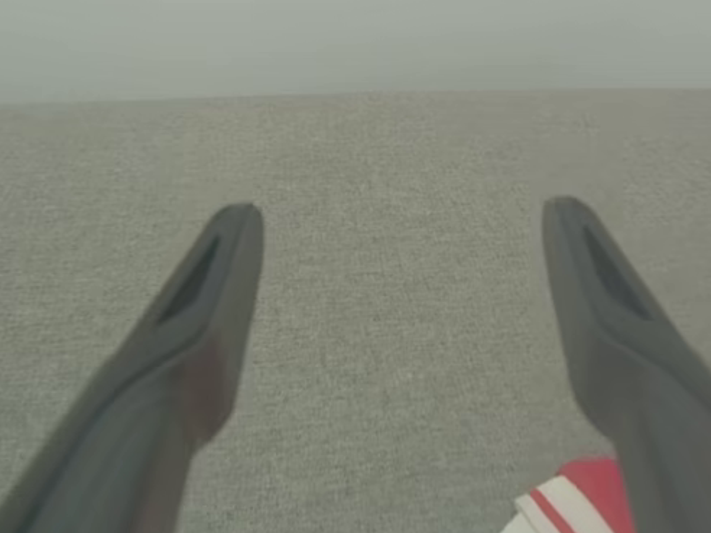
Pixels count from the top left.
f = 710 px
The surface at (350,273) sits 12 in from the camera.
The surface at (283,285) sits 12 in from the camera.
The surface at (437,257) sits 12 in from the camera.
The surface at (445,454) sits 10 in from the camera.
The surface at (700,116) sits 17 in from the camera.
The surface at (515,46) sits 25 in from the camera.
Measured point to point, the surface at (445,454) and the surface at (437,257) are 4 in apart.
